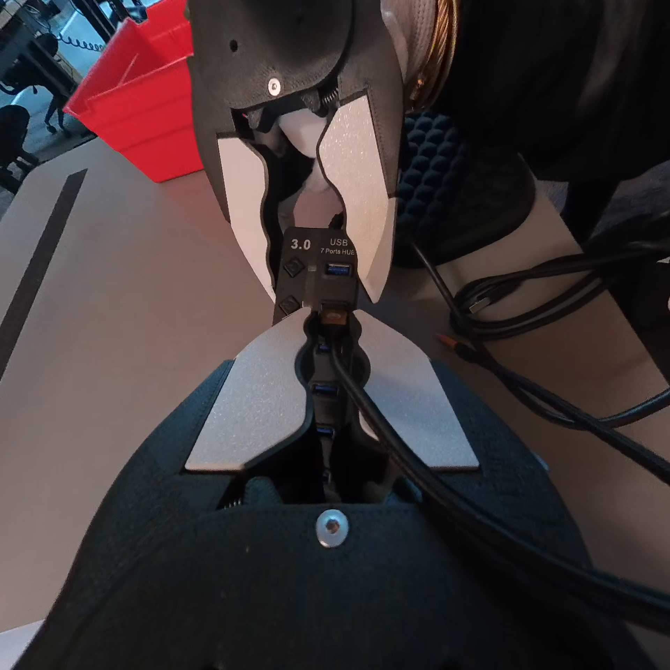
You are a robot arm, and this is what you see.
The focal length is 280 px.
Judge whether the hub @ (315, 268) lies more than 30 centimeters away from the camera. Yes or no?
No.
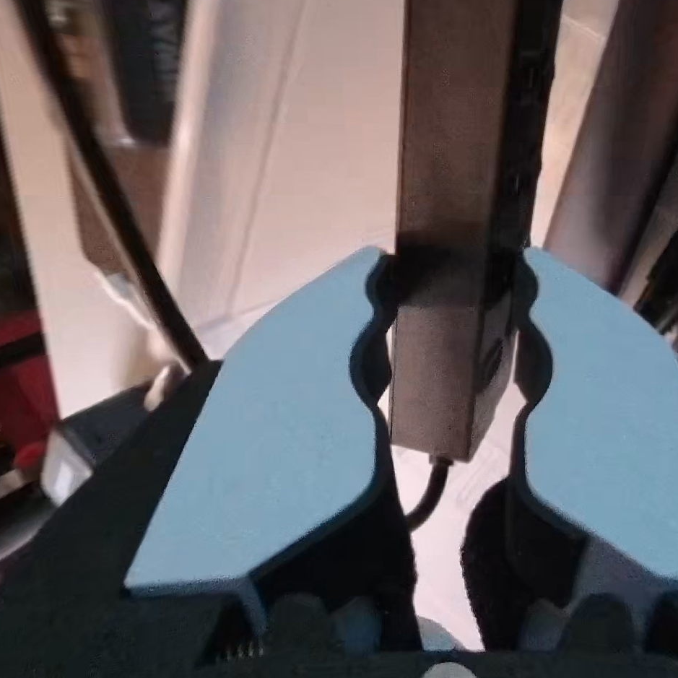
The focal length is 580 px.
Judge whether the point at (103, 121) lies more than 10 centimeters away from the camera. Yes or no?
Yes.
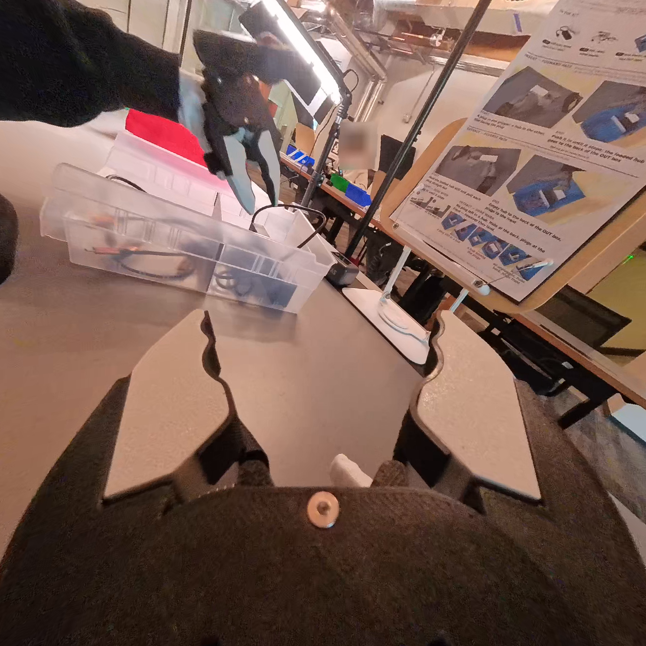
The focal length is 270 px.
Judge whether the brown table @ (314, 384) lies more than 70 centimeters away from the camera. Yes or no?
No.
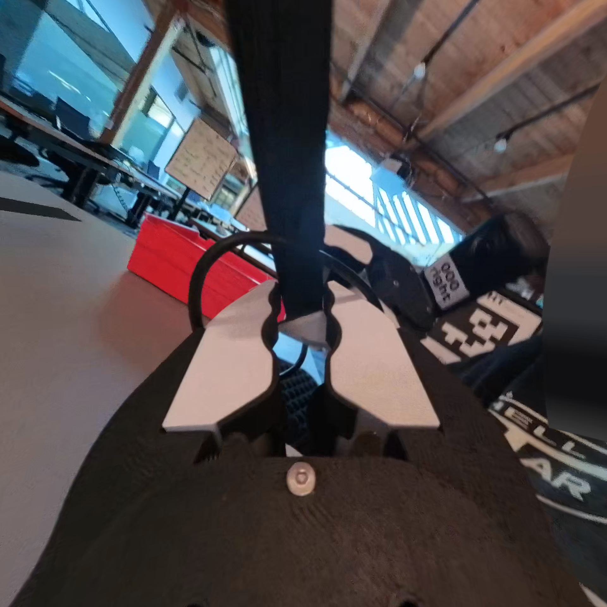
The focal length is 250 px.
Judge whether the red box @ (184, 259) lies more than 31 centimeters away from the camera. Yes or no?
Yes.
